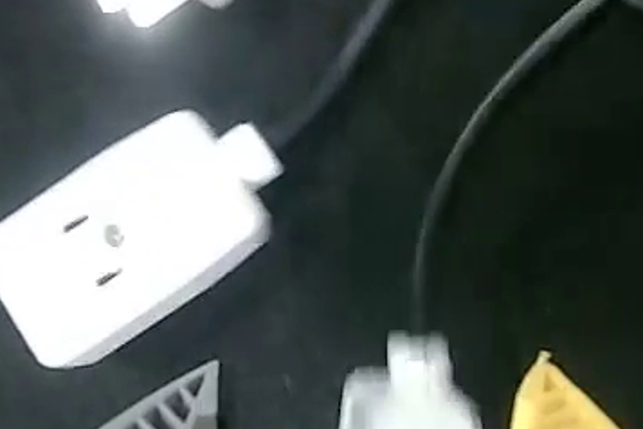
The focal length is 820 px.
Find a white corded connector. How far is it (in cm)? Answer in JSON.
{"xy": [159, 213], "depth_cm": 14.9}
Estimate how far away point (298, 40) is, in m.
0.16
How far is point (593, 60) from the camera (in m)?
0.15
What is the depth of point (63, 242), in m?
0.15
